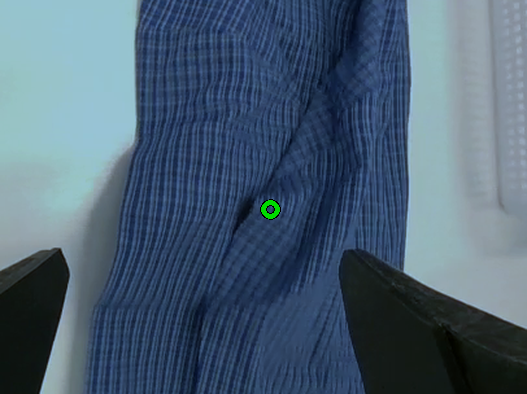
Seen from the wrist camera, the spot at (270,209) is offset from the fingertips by 3.7 cm right.
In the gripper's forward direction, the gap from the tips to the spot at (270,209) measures 11.8 cm.
